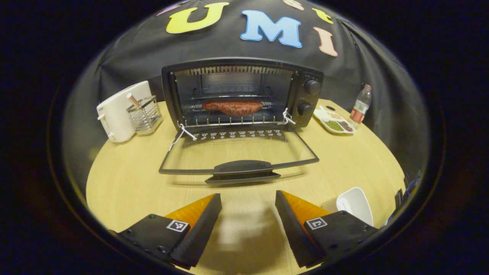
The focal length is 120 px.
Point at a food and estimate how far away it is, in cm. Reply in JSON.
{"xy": [233, 107], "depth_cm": 23.6}
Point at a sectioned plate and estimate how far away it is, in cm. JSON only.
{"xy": [335, 124], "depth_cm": 34.4}
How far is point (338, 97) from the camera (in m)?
0.617
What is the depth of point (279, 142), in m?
0.278
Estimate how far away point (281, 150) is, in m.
0.258
